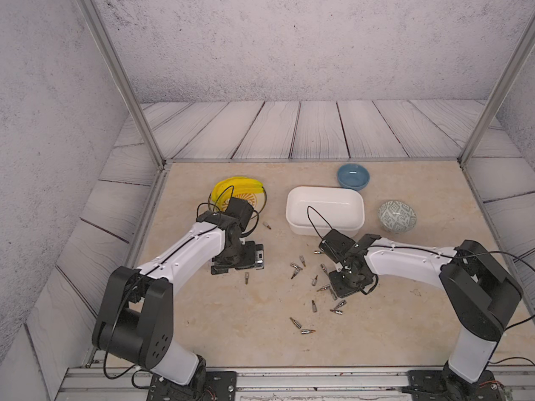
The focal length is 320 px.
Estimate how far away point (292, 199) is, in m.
1.054
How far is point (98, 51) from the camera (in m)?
0.906
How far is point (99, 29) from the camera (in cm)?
86.7
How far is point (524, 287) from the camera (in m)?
0.953
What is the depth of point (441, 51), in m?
0.949
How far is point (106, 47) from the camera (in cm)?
90.7
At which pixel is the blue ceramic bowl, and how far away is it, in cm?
(356, 176), 115.1 cm
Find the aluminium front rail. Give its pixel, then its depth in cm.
(258, 388), 75.7 cm
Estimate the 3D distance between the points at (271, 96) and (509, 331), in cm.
95.2
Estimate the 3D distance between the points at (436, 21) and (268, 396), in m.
1.050
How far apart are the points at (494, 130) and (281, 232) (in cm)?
79.7
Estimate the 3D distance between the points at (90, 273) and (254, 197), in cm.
51.3
